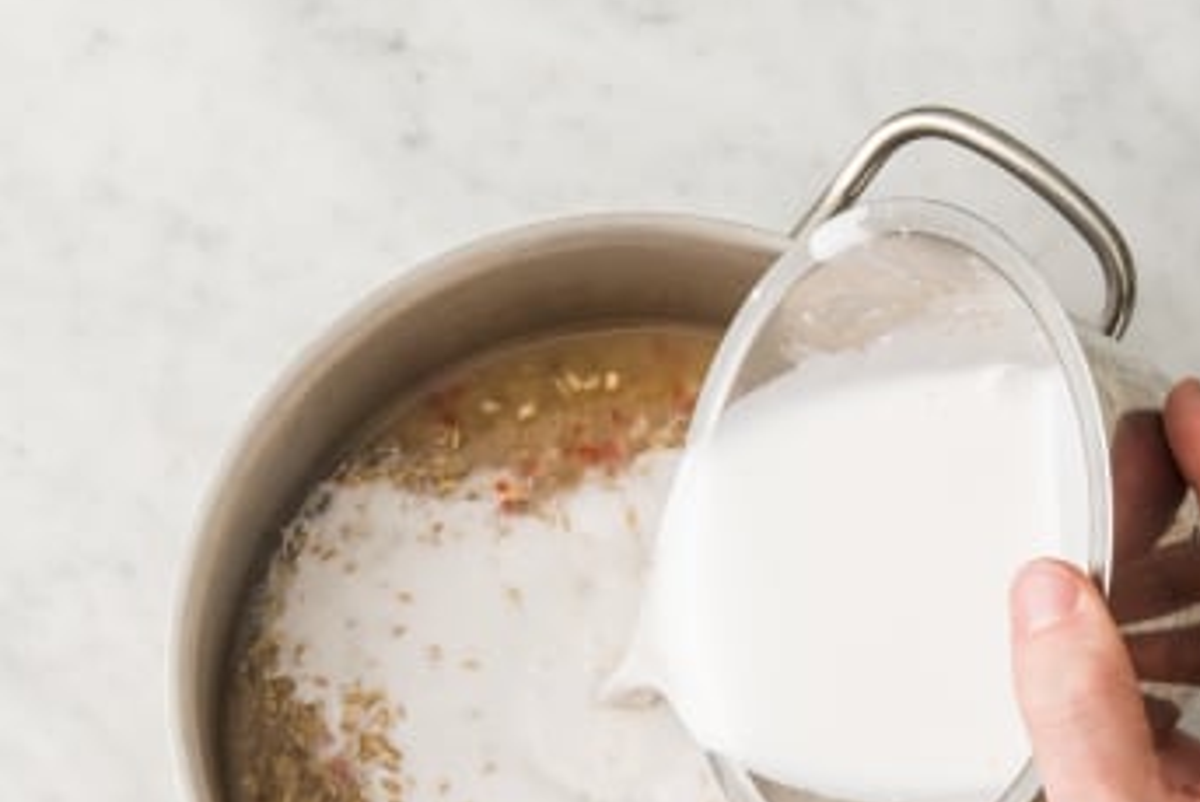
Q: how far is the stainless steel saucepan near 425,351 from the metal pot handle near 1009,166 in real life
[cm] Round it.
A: I'd say 17 centimeters.
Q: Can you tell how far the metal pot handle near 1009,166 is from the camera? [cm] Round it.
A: Estimated at 85 centimeters.
